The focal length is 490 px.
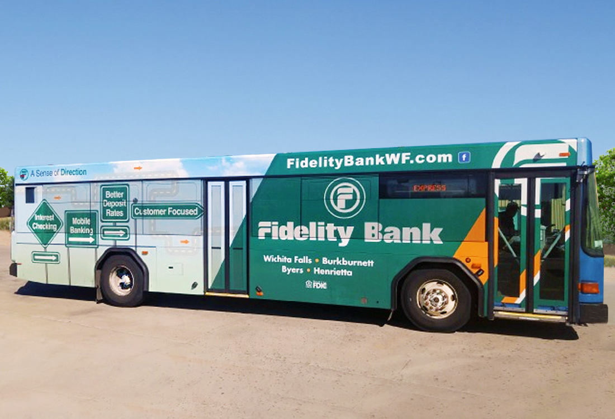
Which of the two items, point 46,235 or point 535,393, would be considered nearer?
point 535,393

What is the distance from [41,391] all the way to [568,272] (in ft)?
21.5

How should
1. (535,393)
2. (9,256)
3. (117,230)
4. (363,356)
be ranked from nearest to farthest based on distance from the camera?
1. (535,393)
2. (363,356)
3. (117,230)
4. (9,256)

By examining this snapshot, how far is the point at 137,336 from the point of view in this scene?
7.22 metres

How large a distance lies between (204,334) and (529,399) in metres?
4.48

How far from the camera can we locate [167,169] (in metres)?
8.99

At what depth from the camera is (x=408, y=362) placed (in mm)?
6016

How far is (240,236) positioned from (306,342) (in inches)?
93.9

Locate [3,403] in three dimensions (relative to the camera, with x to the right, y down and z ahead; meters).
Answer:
(-2.84, 1.82, 4.63)

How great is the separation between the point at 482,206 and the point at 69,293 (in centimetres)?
909

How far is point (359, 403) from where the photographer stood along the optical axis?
4688mm

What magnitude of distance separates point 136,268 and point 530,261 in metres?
6.84

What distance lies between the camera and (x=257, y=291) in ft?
27.6

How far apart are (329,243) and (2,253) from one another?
62.6ft

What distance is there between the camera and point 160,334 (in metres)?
7.34

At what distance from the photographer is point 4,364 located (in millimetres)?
5824

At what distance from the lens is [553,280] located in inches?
269

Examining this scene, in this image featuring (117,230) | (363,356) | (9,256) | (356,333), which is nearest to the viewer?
(363,356)

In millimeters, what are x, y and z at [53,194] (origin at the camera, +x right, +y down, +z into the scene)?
(-5175, -302, 10078)

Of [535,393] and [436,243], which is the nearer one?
[535,393]

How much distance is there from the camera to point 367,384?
5215mm

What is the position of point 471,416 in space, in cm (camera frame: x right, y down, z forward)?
(146, 184, 440)

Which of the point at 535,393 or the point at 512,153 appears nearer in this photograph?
the point at 535,393
